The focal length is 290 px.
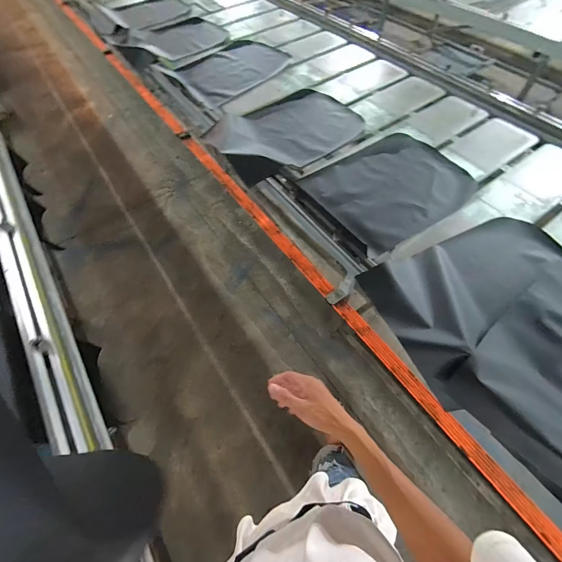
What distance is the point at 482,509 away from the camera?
48.98 inches

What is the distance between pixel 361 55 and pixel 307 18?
67.3 cm

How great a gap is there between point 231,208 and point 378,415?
5.184ft

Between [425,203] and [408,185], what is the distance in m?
0.097

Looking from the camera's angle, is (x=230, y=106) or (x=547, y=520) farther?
(x=230, y=106)

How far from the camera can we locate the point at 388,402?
1.428 meters

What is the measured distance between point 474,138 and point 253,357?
4.634 feet

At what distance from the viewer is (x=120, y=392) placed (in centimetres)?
141.4

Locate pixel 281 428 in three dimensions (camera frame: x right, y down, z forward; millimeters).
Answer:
(5, 672, 1339)

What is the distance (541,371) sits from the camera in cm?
72.9

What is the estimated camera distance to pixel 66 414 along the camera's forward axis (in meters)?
0.692

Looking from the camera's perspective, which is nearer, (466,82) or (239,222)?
(466,82)

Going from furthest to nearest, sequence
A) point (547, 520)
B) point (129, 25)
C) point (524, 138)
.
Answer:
1. point (129, 25)
2. point (524, 138)
3. point (547, 520)

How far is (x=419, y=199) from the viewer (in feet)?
3.391

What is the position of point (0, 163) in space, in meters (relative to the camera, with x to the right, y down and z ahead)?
(-1.215, -0.509, 1.277)

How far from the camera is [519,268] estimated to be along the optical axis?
88.1 cm

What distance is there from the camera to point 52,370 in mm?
738

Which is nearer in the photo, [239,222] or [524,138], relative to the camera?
[524,138]

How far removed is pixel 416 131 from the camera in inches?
47.92

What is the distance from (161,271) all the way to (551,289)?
182.2 cm

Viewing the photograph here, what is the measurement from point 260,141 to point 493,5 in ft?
6.761

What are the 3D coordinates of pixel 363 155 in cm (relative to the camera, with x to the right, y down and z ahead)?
(32.7, -49.7, 116.4)

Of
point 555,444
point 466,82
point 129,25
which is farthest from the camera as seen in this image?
point 129,25
